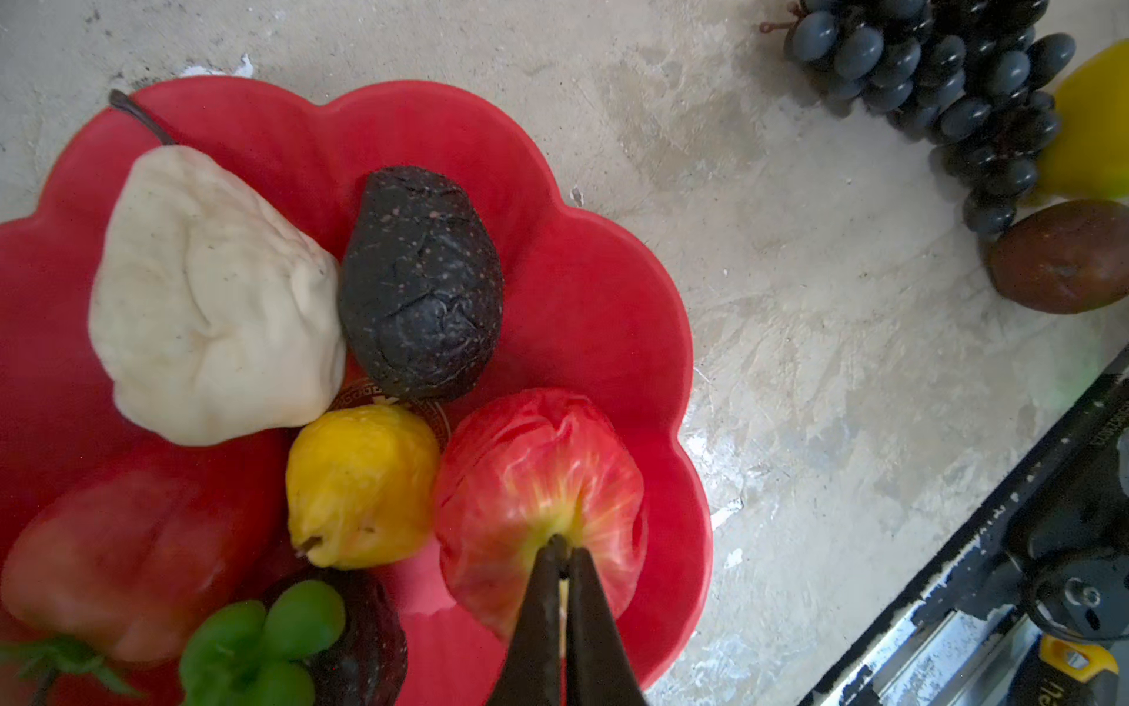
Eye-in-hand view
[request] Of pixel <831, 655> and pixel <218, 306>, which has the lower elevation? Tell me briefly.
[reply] Pixel <831, 655> is lower.
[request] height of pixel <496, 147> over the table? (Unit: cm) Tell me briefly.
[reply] It's 4.7 cm up.
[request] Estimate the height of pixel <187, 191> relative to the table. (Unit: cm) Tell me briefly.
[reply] Its height is 5.9 cm.
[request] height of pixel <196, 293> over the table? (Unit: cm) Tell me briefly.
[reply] Its height is 6.8 cm.
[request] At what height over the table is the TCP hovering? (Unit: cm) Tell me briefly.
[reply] I'd estimate 9.0 cm.
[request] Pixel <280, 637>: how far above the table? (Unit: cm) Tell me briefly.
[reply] It's 5.8 cm up.
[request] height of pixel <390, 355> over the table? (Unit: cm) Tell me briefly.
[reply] Its height is 5.0 cm.
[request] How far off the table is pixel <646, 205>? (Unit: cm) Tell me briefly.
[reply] Its height is 0.0 cm.
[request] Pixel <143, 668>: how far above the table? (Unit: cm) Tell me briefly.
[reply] It's 4.4 cm up.
